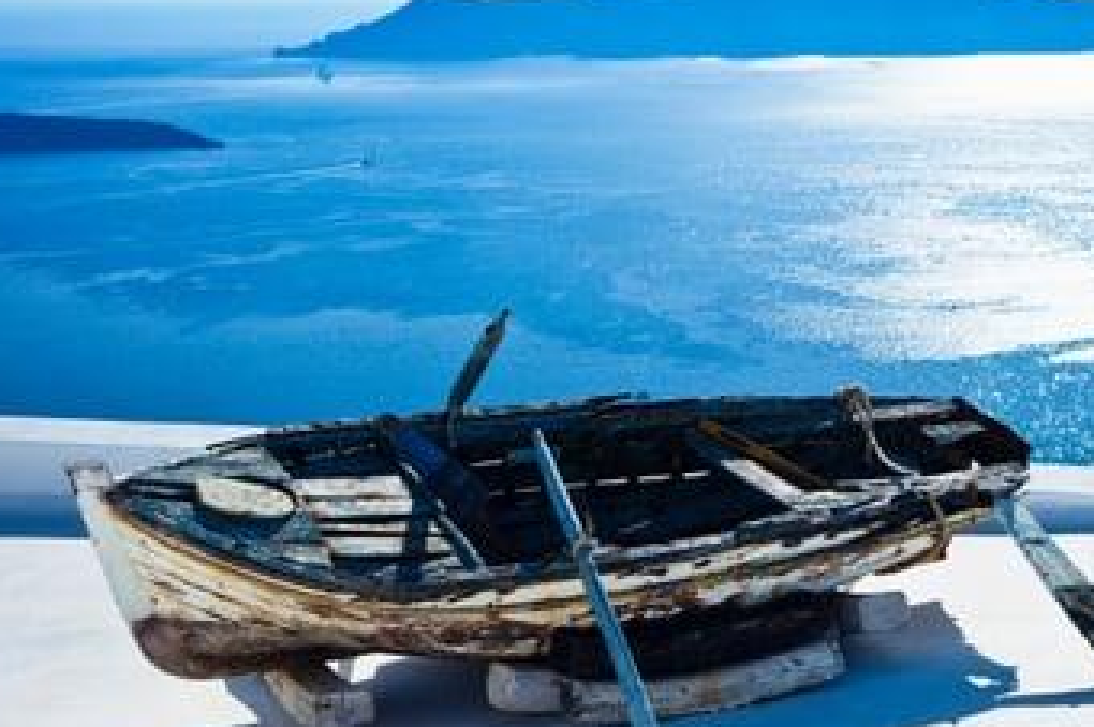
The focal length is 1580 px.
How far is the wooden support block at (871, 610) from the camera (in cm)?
629.7
